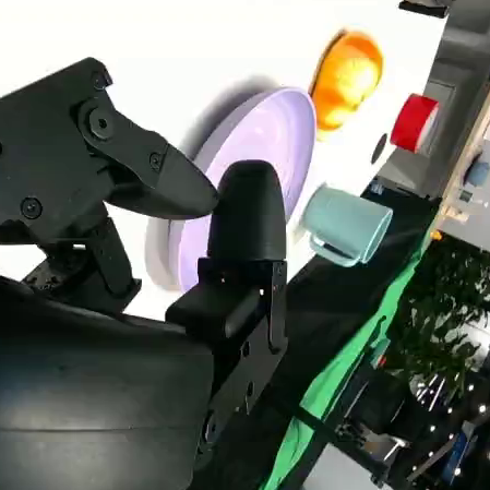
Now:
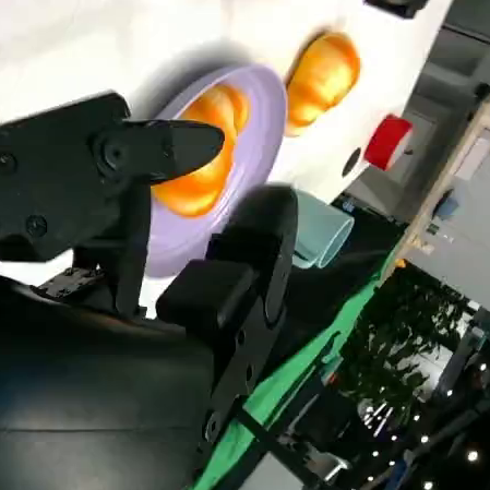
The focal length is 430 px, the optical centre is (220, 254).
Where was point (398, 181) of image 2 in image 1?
[424, 154]
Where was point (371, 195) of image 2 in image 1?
[399, 174]
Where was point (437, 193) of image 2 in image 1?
[466, 159]
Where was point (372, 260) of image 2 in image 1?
[409, 241]
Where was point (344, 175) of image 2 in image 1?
[372, 162]
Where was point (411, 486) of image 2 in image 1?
[475, 457]
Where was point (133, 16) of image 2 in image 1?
[169, 72]
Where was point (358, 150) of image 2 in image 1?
[384, 135]
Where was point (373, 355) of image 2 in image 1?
[419, 330]
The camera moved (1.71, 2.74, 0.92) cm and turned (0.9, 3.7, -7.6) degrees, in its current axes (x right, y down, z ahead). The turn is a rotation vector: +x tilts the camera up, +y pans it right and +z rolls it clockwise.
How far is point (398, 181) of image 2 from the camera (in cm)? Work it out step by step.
In image 1: (424, 154)
Lens distortion: small
With the camera's turn undone = (424, 154) rotated by (-0.9, -3.7, 7.6) degrees = (401, 189)
Shift in y = 189 - 181 = 8 px, too small to triangulate
Estimated depth ≈ 234.2 cm
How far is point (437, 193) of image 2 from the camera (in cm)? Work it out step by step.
In image 1: (466, 159)
Lens distortion: small
With the camera's turn undone = (466, 159) rotated by (-0.9, -3.7, 7.6) degrees = (439, 199)
Shift in y = 199 - 193 = 6 px, too small to triangulate
Estimated depth ≈ 204.2 cm
